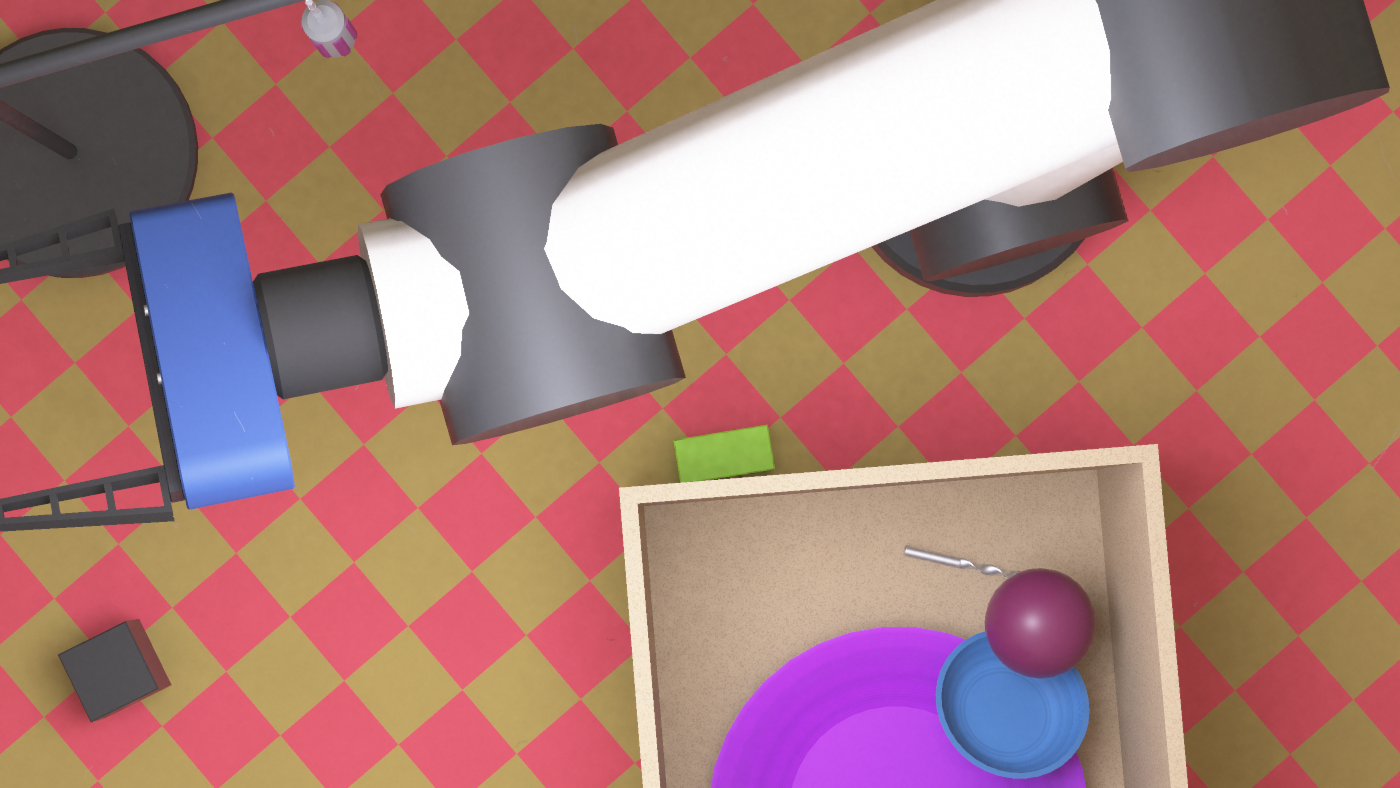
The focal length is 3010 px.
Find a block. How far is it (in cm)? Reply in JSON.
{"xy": [724, 454], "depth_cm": 160.3}
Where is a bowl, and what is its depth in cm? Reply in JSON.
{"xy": [1009, 713], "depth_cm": 157.5}
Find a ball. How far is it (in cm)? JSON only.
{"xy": [1040, 623], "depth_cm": 152.3}
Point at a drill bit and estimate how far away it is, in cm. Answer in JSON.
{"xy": [954, 561], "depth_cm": 160.6}
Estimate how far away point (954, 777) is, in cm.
160.3
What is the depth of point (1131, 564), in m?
1.512
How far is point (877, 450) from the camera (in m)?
1.618
